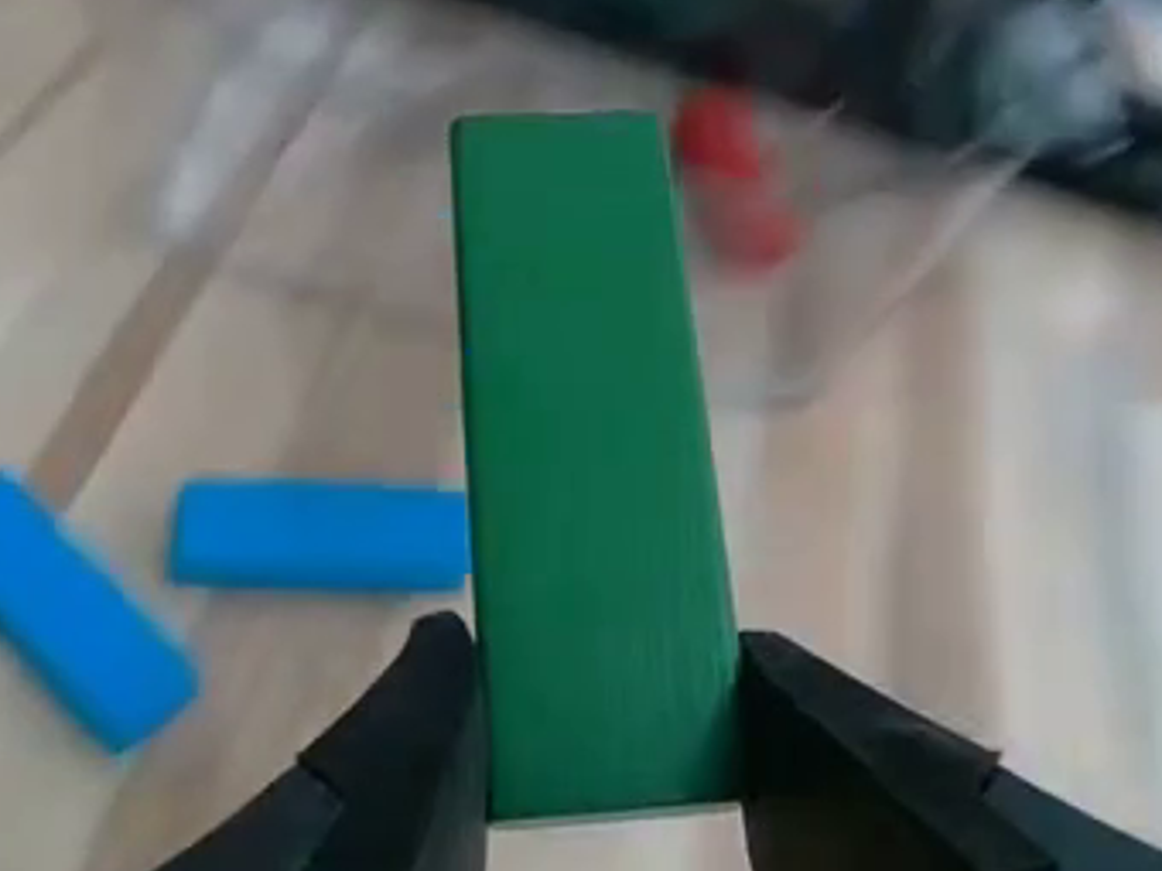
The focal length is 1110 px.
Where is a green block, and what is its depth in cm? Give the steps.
Pixel: (596, 500)
Opposite edges: (470, 471), (708, 450)
Size in pixels = sqrt((708 - 470)**2 + (471 - 450)**2) = 239 px
True size ~ 2.3 cm
Distance = focal length * true size / size in pixels = 1110 * 2.3 / 239 = 10.7 cm
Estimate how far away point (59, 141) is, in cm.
36.6
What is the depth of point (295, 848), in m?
0.064
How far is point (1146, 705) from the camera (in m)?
0.316
